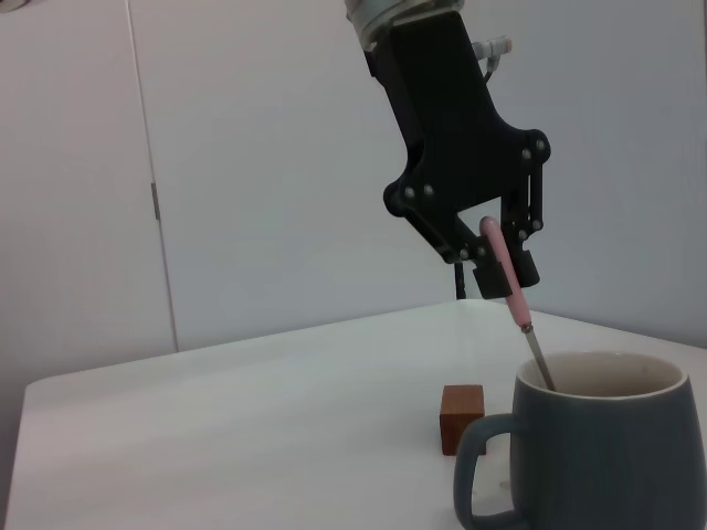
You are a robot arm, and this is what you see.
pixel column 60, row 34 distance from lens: 73 centimetres
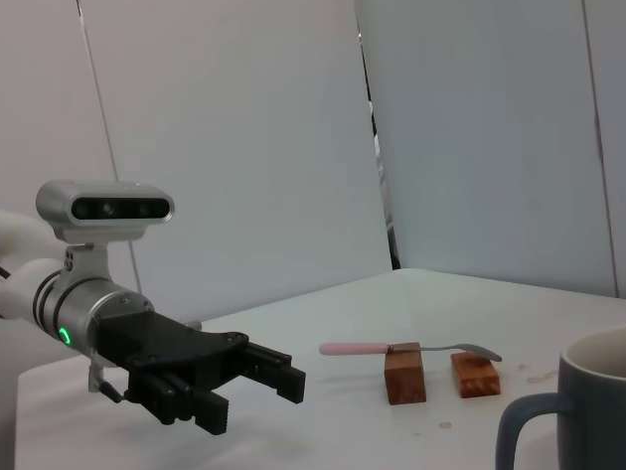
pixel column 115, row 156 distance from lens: 80 centimetres
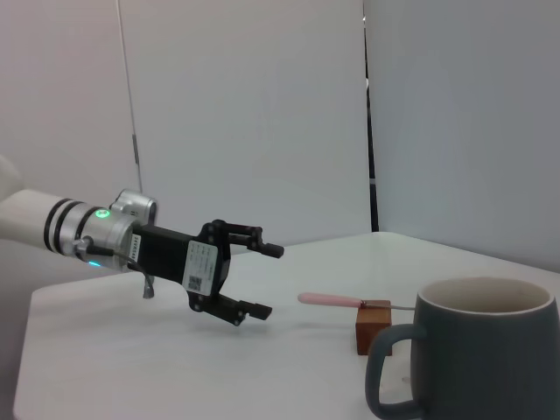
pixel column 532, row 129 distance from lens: 68 centimetres
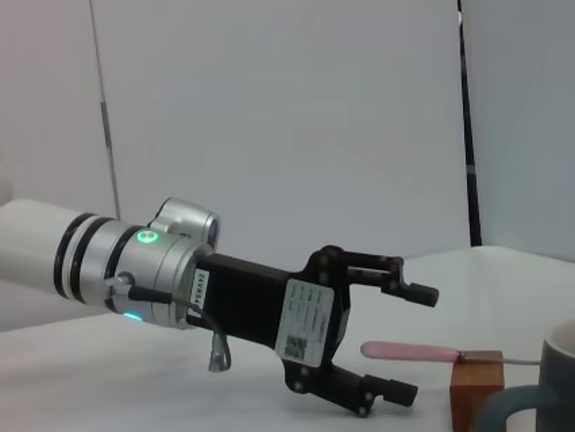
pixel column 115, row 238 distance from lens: 53 centimetres
